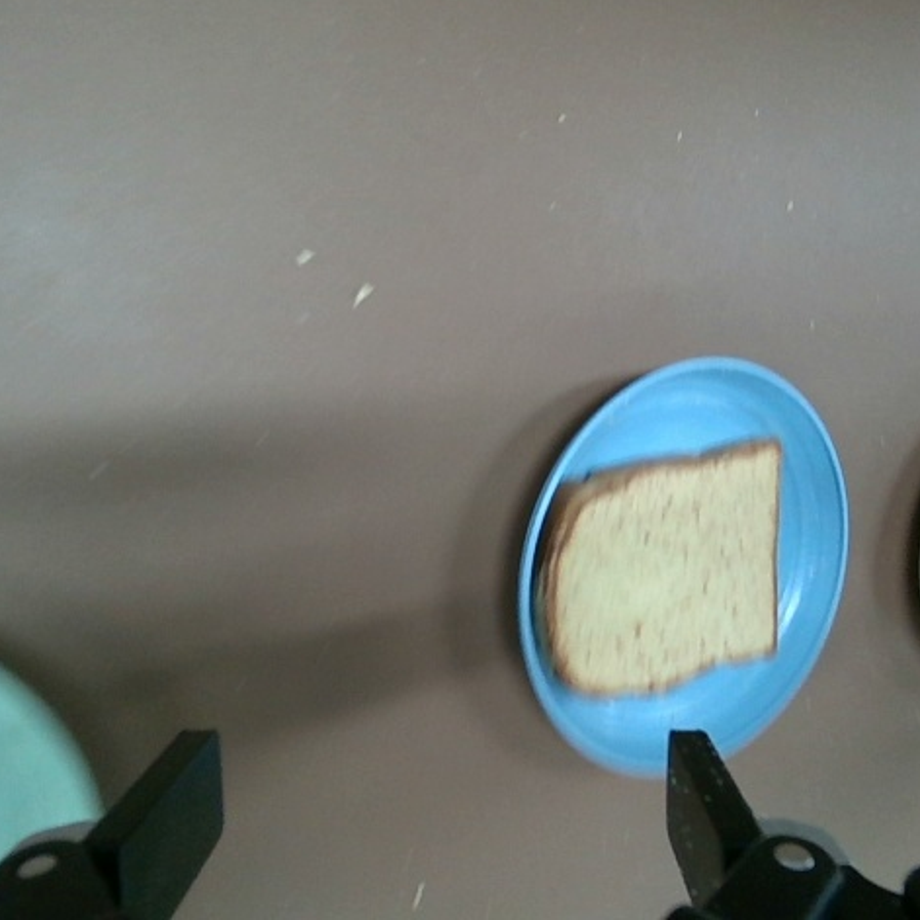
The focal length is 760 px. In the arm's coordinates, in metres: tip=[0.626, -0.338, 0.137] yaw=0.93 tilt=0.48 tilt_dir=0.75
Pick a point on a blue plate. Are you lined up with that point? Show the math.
Blue plate: pixel (815, 512)
Where the gripper would land: (291, 564)
Gap right in the picture ≈ 0.272 m
Gap up in the picture ≈ -0.012 m (measured parallel to the ground, though from here the point appears above the landing spot)
Picture right, in the arm's axes = (cos(yaw), sin(yaw)) = (cos(0.93), sin(0.93)) = (0.598, 0.802)
Picture up, in the arm's axes = (-sin(yaw), cos(yaw)) = (-0.802, 0.598)
Move = gap right × picture right + gap up × picture up = 0.272 × (0.598, 0.802) + (-0.012) × (-0.802, 0.598) = (0.172, 0.211) m
New position = tip + move = (0.626, -0.338) + (0.172, 0.211) = (0.798, -0.127) m
Distance to move = √(0.172² + 0.211²) = 0.272 m
Lined up (within 0.02 m)? 0.272 ≥ 0.02, so no
